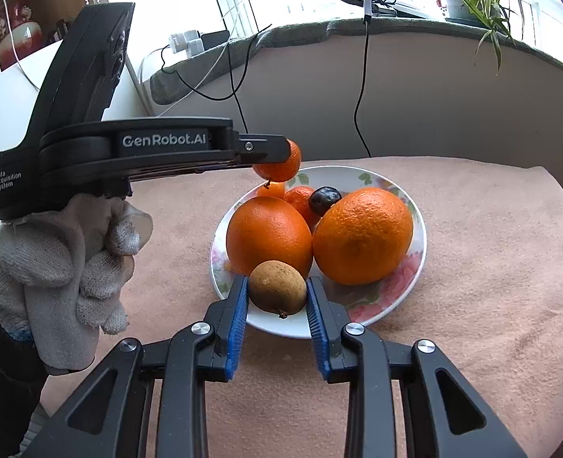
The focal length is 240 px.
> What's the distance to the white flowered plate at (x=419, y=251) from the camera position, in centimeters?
15.3
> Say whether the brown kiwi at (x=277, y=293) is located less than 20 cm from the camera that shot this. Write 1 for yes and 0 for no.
1
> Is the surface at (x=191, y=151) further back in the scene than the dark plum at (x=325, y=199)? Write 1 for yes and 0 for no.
0
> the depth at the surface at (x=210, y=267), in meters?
0.189
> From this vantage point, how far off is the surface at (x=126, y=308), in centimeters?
21.3
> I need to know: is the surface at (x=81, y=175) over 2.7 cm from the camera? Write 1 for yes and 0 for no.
1
